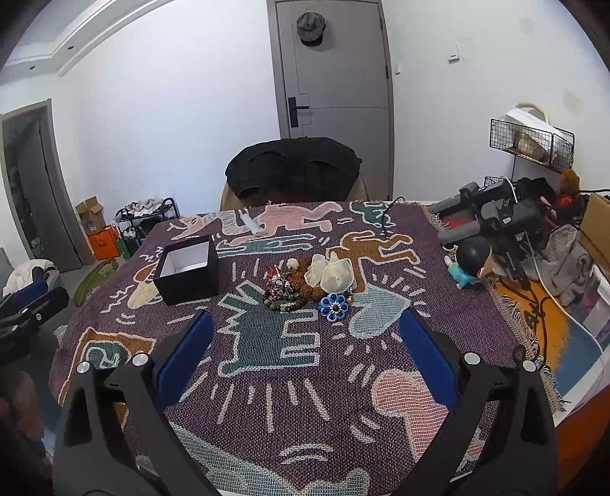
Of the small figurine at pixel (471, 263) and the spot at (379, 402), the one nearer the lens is the spot at (379, 402).
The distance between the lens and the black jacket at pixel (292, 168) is 79.2 cm.
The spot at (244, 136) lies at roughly 164.6 cm from the camera.
